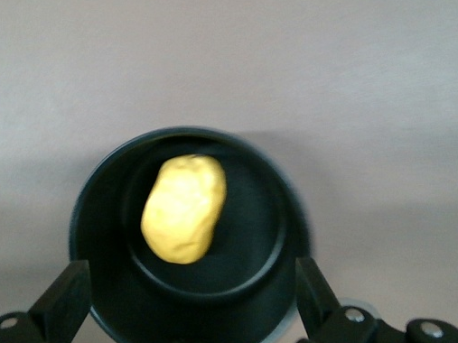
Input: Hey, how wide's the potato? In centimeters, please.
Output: Side to side, the width of the potato is about 6.0 centimetres.
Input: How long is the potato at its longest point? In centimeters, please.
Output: Based on the photo, the length of the potato is estimated at 9.1 centimetres.
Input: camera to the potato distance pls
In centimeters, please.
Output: The potato lies at roughly 27.3 centimetres from the camera.
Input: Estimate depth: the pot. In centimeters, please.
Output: The distance between the lens and the pot is 28.9 centimetres.
